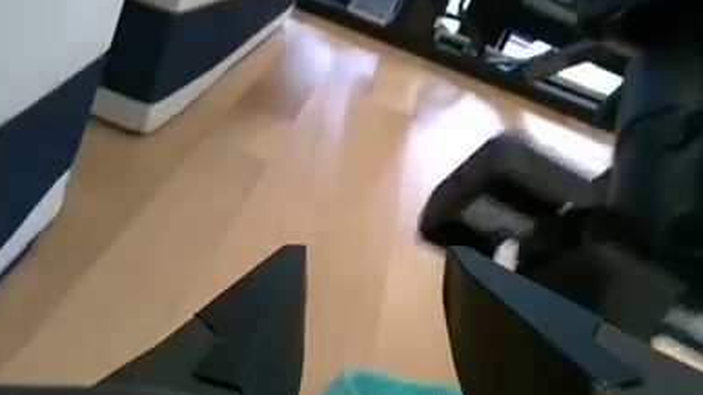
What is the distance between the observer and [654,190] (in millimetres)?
195

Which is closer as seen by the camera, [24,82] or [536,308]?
[536,308]

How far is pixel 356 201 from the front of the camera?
389 millimetres

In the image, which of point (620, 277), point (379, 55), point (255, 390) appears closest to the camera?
point (255, 390)

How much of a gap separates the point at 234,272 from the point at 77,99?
0.112 metres

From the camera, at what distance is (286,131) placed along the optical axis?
43.1 centimetres

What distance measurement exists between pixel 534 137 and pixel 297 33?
0.262 meters

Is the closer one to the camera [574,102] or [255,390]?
[255,390]

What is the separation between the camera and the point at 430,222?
0.208 metres

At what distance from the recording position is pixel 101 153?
1.080ft

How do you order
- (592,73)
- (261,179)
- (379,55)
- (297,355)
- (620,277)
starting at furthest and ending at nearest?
(592,73) → (379,55) → (261,179) → (620,277) → (297,355)

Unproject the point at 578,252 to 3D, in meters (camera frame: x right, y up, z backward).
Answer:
(0.065, -0.016, -0.176)

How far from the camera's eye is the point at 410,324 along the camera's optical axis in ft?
1.030

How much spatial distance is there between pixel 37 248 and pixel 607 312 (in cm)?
23.1

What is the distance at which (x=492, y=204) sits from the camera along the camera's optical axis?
18.6cm

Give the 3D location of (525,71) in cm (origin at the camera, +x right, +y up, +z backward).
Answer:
(20.2, 14.8, -70.2)

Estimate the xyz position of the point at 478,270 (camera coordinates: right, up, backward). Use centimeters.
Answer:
(1.9, -1.1, -9.3)

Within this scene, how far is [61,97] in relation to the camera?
223mm

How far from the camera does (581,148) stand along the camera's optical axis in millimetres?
629

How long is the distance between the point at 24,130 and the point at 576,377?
201 mm

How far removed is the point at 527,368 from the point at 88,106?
24.2cm

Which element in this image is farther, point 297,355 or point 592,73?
point 592,73
